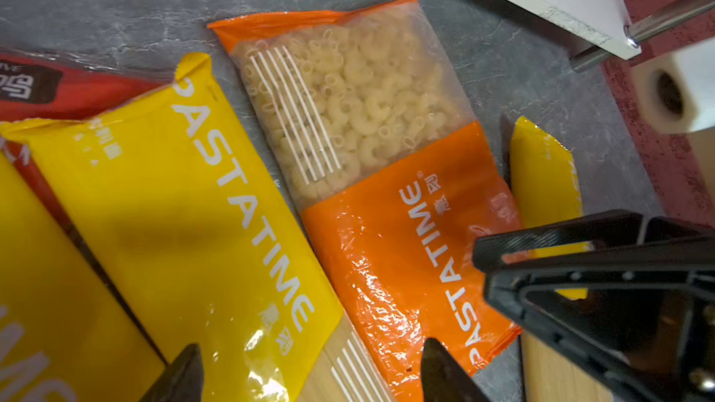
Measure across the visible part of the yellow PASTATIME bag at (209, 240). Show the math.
Physical size ≈ 13.9 cm
Opposite edges: (115, 109), (306, 375)
Size in pixels = √((306 − 115)² + (375 − 109)²) = 327 px
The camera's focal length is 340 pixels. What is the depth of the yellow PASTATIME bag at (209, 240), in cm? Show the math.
Distance = focal length × physical size / size in pixels = 340 × 13.9 / 327 = 14.5 cm
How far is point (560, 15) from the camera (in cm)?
36.4
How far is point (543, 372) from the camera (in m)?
0.263
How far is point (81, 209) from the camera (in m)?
0.130
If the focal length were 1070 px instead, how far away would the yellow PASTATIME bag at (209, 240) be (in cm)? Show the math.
Distance = focal length × physical size / size in pixels = 1070 × 13.9 / 327 = 45.5 cm
